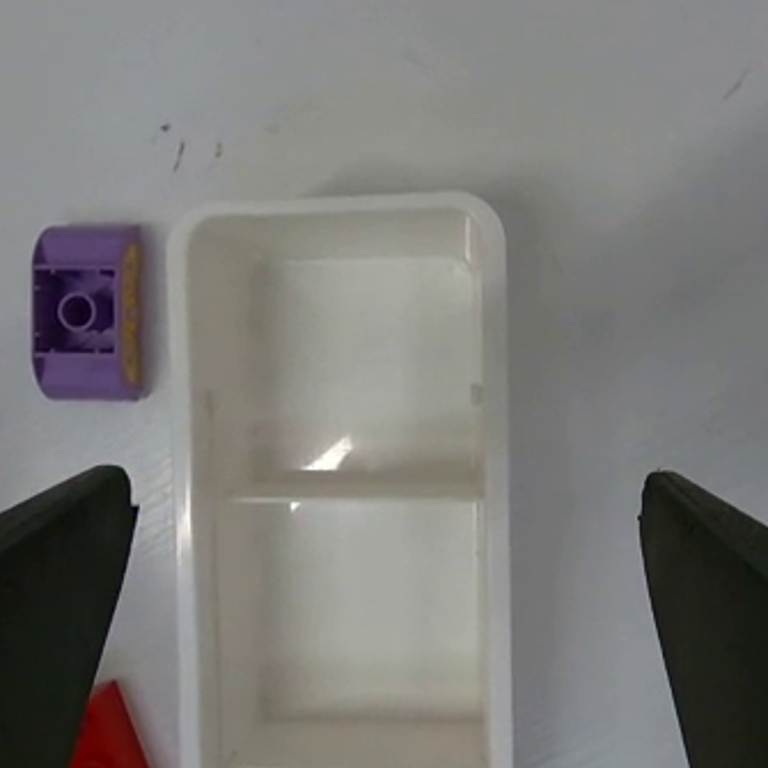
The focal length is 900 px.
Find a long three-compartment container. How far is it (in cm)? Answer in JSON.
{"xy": [338, 324], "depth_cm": 31.9}
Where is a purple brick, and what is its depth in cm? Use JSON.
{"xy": [88, 267], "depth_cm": 30.7}
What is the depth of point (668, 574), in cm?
13.3
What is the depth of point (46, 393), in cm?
31.5
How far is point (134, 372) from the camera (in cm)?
31.8
